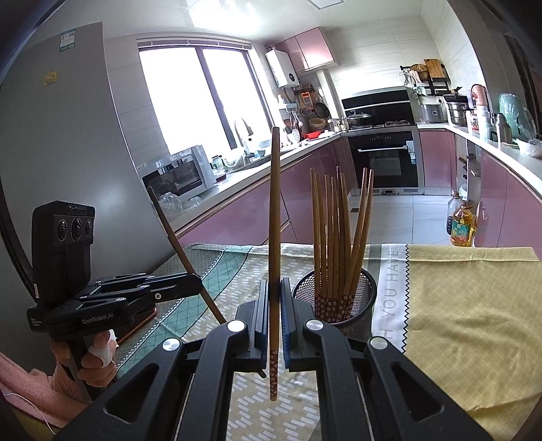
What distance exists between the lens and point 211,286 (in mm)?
443

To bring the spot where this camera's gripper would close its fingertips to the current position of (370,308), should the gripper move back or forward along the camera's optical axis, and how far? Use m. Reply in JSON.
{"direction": "forward", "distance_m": 0.036}

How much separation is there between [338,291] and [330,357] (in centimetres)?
17.0

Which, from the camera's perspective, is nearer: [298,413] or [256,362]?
[256,362]

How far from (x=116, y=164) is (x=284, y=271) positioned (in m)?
0.59

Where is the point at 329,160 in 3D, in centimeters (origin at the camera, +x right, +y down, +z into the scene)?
(54.8, -72.2, 186.7)

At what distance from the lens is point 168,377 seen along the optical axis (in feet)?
0.16

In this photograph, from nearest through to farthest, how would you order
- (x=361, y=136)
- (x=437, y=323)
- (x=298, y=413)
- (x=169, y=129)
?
(x=298, y=413) → (x=437, y=323) → (x=169, y=129) → (x=361, y=136)

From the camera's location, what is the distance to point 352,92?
2.12m

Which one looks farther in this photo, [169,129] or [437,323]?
[169,129]

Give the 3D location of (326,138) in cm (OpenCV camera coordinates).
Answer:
(53.3, -95.7, 186.1)

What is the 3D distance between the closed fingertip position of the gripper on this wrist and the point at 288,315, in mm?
43

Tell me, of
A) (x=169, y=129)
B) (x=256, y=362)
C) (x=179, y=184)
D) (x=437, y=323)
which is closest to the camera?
(x=256, y=362)

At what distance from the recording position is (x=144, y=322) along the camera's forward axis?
383 millimetres

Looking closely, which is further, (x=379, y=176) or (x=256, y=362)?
(x=379, y=176)

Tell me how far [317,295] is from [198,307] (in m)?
0.27

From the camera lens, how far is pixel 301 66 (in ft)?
6.66

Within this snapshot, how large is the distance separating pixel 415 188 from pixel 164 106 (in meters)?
2.58

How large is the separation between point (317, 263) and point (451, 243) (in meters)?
1.60

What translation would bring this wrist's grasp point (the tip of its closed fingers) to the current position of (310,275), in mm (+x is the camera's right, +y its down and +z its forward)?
(43, 11, 108)

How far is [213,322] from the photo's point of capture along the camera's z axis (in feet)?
1.12

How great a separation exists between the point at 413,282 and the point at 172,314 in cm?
46.4

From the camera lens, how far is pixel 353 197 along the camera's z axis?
240.2 centimetres

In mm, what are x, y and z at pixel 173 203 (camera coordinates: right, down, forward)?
(-390, -124, 747)

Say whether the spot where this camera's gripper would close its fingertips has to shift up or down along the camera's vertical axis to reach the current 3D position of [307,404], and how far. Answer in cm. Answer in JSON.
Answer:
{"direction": "down", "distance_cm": 15.4}

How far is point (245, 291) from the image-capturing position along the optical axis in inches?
15.46

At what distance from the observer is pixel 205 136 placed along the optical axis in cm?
158.6
